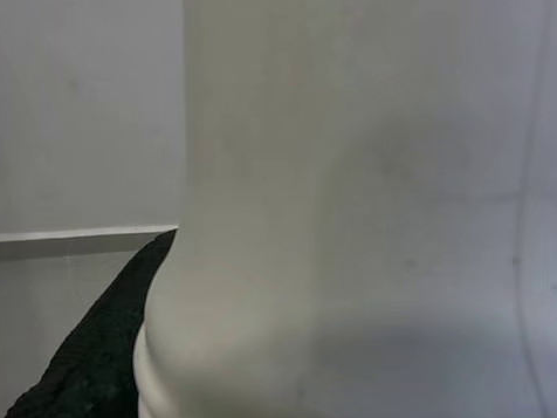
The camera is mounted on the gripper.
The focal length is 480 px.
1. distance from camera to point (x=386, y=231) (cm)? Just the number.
6
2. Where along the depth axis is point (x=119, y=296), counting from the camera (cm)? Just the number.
8
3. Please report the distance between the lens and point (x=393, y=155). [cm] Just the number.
7
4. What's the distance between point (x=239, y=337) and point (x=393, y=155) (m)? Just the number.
0.03
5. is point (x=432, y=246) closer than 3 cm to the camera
No.
